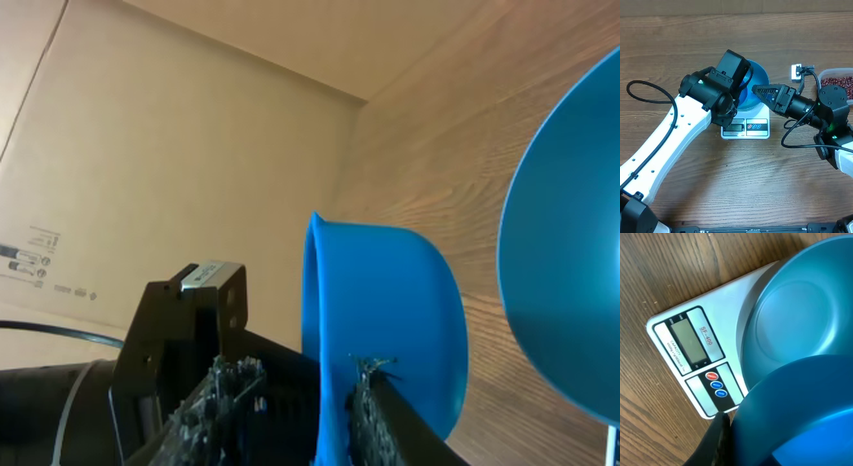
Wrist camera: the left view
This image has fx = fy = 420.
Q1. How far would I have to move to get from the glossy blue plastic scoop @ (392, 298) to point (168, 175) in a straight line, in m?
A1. 0.748

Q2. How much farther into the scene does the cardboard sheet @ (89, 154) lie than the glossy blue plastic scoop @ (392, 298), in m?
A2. 0.636

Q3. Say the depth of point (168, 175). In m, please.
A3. 0.794

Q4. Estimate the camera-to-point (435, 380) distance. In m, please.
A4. 0.114

